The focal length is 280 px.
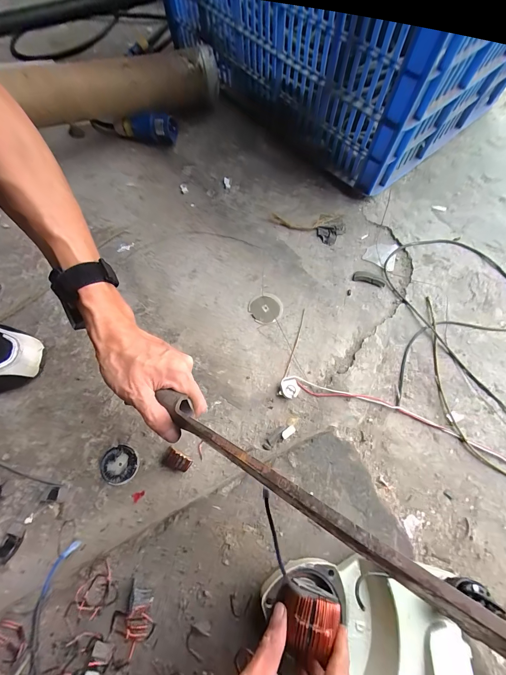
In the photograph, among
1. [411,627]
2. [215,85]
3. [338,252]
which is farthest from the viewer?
[215,85]

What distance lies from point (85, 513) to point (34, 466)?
0.102 metres

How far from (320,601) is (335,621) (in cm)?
2.0

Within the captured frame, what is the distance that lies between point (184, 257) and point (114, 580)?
1.513 feet

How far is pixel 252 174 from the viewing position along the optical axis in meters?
0.568

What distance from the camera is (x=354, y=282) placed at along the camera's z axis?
48.6 centimetres

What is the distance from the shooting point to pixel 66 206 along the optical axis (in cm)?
27.2

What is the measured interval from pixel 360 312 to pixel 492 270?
0.856 feet

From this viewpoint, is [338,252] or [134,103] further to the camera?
[134,103]

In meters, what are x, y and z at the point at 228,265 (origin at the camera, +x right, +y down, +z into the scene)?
(-0.045, -0.129, 0.501)

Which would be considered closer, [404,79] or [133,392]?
[133,392]

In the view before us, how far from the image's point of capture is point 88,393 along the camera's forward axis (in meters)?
0.431

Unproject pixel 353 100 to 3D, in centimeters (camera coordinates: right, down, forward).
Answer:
(15.1, -35.8, 42.3)

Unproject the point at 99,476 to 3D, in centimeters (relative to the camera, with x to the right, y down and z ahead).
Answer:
(-21.5, 19.5, 39.3)

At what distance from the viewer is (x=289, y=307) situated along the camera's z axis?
0.471 meters

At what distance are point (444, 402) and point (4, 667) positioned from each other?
1.981 feet

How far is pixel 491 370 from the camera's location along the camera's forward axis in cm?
43.9

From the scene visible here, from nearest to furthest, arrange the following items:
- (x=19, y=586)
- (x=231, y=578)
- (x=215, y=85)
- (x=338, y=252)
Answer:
(x=231, y=578), (x=19, y=586), (x=338, y=252), (x=215, y=85)

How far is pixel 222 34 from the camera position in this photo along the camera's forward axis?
55.2 cm

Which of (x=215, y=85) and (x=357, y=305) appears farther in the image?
(x=215, y=85)

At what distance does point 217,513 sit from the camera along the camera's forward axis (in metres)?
0.331

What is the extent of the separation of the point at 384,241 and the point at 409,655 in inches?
21.11

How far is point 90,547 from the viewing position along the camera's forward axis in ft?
1.194
